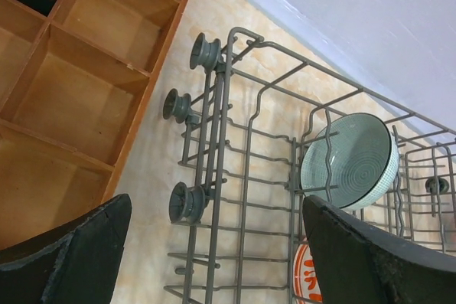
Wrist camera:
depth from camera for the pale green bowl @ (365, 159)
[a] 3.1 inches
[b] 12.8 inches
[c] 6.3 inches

[b]

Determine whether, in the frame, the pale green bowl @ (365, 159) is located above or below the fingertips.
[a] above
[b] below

[a]

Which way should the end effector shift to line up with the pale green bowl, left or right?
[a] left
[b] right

[b]

